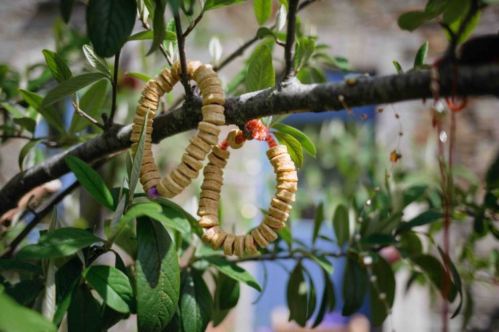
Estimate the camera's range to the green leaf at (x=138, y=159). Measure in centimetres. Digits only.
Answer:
35.9
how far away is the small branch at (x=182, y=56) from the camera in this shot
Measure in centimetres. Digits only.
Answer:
36.7
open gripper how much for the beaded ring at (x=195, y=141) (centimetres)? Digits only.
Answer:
4.8
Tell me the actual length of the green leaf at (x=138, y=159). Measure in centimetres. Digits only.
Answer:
5.2
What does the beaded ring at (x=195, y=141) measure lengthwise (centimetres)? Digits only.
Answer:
7.8
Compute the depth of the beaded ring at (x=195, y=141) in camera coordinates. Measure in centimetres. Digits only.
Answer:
36.3
